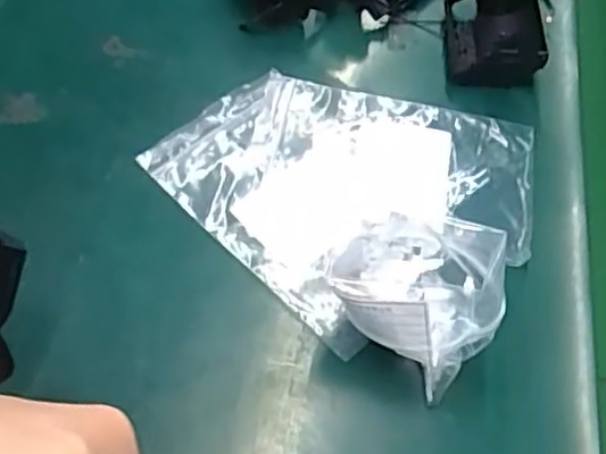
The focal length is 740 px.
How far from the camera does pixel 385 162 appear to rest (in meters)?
0.389

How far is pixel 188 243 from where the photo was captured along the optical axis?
359 millimetres

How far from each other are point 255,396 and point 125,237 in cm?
10.3

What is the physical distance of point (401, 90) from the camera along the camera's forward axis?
43.2 cm

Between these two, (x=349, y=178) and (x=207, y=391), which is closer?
(x=207, y=391)

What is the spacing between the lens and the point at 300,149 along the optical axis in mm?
386

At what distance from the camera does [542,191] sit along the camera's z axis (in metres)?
0.388

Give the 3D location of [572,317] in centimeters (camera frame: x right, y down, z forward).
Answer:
(12.7, 4.3, 34.5)

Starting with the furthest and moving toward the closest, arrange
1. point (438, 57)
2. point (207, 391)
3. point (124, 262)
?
point (438, 57), point (124, 262), point (207, 391)

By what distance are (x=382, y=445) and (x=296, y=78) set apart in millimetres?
211

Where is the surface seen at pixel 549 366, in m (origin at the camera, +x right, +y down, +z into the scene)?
(0.112, 0.063, 0.332)

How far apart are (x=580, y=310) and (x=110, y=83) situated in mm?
278

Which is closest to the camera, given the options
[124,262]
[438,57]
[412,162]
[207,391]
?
[207,391]

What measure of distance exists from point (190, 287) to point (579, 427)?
183mm

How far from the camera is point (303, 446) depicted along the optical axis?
308mm

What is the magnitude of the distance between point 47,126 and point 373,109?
178 mm

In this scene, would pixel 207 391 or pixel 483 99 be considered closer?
pixel 207 391

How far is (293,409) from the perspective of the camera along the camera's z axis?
1.037 feet

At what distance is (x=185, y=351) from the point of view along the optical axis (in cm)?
33.0

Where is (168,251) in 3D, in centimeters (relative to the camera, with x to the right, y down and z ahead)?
(-6.4, 1.2, 35.7)

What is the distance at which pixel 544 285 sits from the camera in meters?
0.356

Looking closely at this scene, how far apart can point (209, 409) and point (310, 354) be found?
1.97 inches
